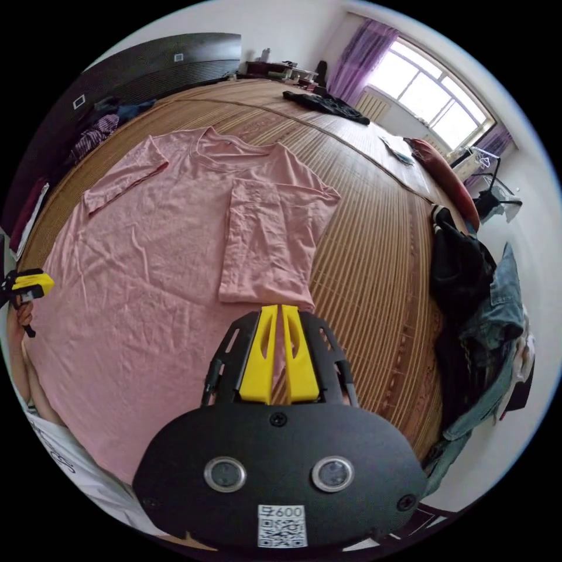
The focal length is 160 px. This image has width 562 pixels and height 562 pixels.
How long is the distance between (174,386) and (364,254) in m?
0.674

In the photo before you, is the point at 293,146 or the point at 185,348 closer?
the point at 185,348

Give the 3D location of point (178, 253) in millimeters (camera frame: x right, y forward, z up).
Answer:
(-258, 378, 95)

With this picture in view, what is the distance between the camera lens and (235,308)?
0.379 metres

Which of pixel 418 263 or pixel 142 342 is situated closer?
pixel 142 342

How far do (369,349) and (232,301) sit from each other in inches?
16.22

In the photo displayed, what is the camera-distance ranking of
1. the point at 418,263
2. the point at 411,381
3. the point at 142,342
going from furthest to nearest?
the point at 418,263 → the point at 411,381 → the point at 142,342

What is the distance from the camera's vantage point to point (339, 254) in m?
0.494

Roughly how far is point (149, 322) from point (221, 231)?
298 millimetres

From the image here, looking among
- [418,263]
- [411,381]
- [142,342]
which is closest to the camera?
[142,342]

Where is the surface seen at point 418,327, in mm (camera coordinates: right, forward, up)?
(514, 468, -137)

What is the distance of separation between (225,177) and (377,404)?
35.21 inches

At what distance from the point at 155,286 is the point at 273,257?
31.3 cm

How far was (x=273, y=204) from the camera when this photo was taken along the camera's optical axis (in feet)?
1.544

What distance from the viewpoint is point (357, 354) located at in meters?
0.424

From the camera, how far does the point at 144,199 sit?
388 mm

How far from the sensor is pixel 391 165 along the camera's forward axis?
80.9 centimetres

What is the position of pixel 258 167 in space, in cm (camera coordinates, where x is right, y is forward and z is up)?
(-7.0, 50.1, 44.4)

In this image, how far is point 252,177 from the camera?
48.1 cm

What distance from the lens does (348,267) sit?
1.600 ft

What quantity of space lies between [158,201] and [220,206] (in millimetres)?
217

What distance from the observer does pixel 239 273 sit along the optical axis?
39.6 cm

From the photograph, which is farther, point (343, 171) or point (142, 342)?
point (343, 171)
